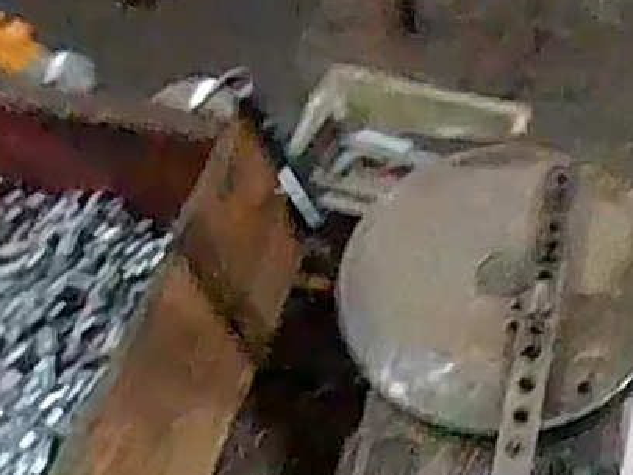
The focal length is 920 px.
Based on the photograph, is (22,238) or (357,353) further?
(22,238)

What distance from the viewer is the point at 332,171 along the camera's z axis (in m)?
0.76

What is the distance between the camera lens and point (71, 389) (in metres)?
0.65

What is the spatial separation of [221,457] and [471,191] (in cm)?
24.3

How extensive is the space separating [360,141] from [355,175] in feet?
0.13

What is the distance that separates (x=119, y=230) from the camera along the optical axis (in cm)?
70.3

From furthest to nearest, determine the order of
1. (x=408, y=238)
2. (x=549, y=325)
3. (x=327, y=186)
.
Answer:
(x=327, y=186) > (x=408, y=238) > (x=549, y=325)

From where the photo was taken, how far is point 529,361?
484 mm

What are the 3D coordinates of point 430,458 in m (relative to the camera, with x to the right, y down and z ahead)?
(0.064, 0.124, 0.511)

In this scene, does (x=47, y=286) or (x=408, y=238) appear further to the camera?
(x=47, y=286)

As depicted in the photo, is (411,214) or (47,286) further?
(47,286)

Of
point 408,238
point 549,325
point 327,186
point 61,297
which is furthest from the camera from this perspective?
point 327,186

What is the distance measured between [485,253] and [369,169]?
226 millimetres

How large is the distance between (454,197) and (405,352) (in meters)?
0.11

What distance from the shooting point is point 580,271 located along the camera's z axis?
0.51 meters

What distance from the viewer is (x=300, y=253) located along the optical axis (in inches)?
27.03

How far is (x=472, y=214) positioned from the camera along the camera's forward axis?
555mm

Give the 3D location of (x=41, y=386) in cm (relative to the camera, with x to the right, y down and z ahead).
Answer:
(-17.3, 9.8, 64.9)

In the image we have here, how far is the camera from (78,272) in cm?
67.8

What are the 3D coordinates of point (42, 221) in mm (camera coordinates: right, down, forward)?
(-188, -10, 718)

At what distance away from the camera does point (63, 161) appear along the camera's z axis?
0.74 metres

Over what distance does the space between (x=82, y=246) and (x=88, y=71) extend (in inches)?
5.33

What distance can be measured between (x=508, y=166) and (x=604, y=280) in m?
0.10
